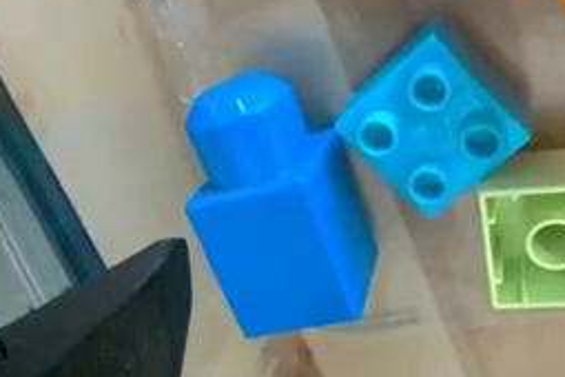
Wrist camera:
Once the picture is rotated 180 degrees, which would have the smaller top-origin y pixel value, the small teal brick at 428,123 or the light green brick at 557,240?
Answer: The light green brick.
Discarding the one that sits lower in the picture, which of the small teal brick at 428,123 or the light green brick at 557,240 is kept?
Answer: The small teal brick.
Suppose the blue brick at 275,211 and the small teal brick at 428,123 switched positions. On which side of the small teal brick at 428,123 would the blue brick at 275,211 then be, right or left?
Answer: Right.
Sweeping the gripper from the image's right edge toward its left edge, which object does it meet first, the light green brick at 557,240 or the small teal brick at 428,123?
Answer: The light green brick.
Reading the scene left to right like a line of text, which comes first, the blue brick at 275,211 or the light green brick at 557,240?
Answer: The blue brick.
